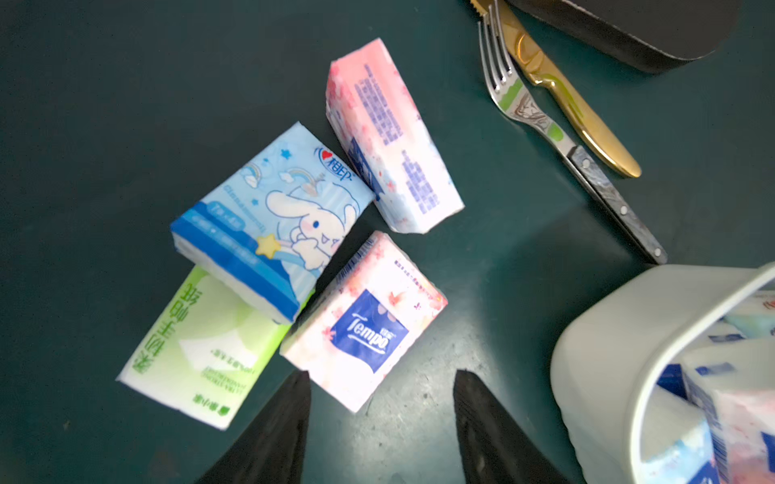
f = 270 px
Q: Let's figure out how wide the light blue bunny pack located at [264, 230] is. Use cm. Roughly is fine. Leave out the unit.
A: 5
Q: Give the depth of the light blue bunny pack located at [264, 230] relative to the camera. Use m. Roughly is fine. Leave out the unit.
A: 0.11
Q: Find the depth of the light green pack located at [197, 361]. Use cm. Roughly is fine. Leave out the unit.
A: 12
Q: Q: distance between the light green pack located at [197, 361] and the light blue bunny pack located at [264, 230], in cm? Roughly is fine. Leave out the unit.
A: 7
